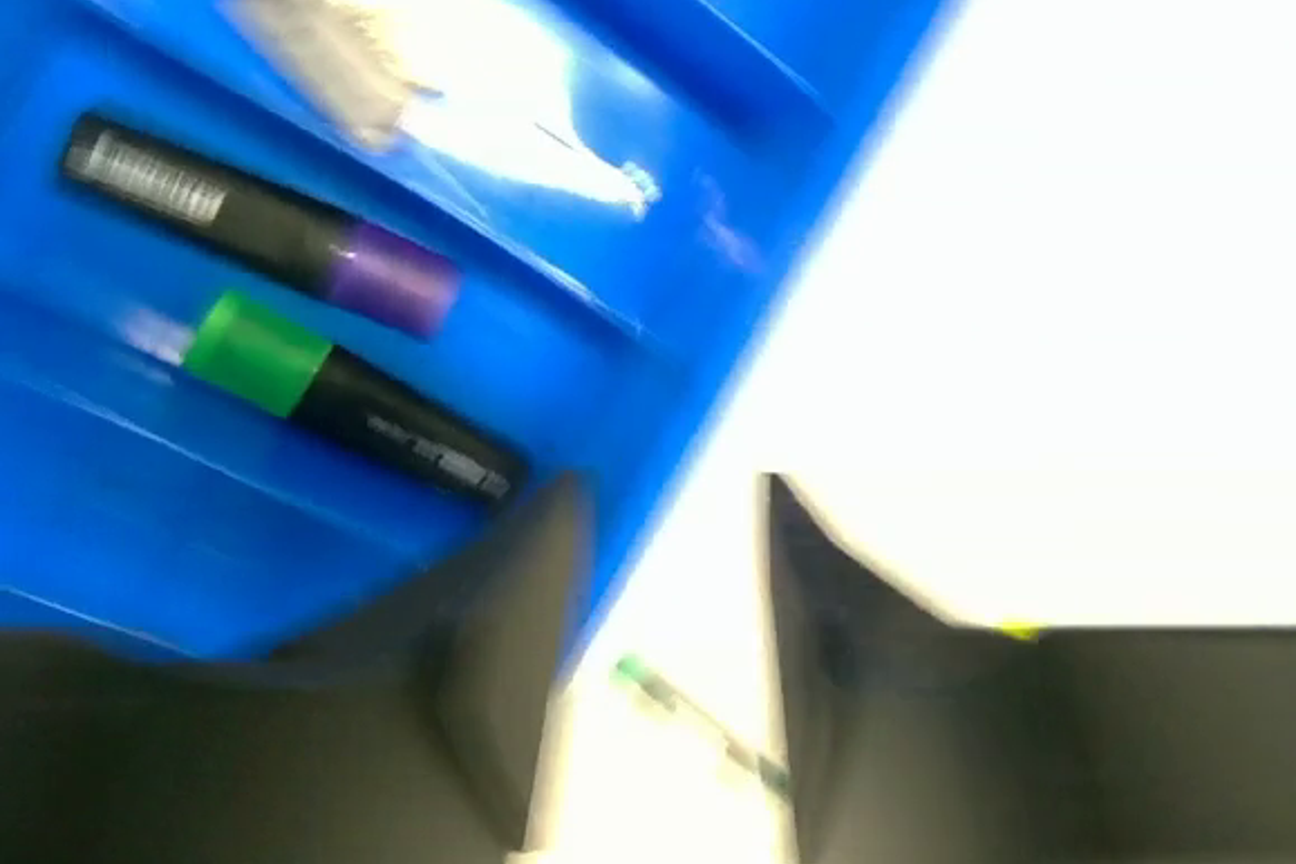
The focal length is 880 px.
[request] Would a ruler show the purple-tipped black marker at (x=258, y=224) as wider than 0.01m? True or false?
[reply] True.
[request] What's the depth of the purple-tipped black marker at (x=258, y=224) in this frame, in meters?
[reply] Approximately 0.244m.
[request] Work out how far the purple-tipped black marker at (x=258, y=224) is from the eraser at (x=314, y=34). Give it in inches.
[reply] Approximately 2.1in.
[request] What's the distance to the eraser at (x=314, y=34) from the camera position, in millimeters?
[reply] Approximately 232mm.
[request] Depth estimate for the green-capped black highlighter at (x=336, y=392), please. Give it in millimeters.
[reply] Approximately 260mm.
